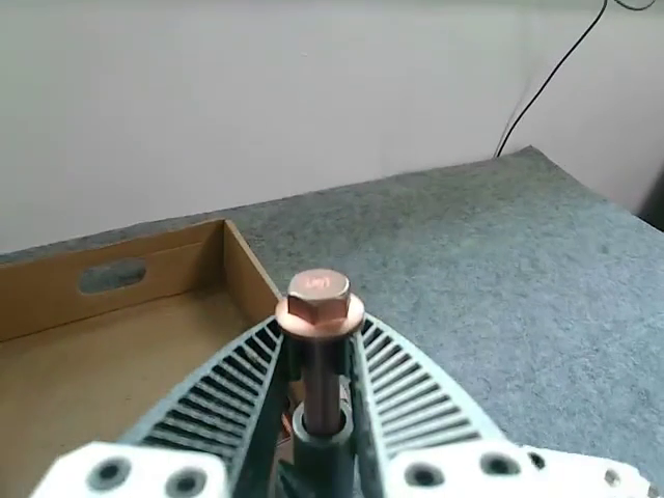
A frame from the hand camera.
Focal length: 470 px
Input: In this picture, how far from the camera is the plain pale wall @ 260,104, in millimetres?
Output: 445 mm
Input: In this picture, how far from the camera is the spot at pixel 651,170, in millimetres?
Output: 999 mm
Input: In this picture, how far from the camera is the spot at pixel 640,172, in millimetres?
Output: 975 mm
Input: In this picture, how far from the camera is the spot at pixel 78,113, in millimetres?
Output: 367 mm
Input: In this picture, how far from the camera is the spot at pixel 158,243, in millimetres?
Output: 357 mm
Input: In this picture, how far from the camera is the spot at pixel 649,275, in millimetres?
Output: 505 mm
